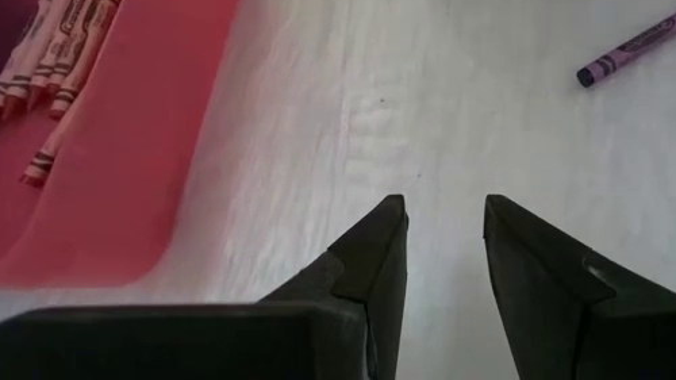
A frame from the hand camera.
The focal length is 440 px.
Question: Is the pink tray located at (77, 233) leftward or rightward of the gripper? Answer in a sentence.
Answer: The pink tray located at (77, 233) is positioned to the gripper's left.

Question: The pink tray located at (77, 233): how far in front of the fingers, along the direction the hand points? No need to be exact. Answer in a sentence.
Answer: The fingertips would draw even with the pink tray located at (77, 233) after a forward move of 0.02 metres.

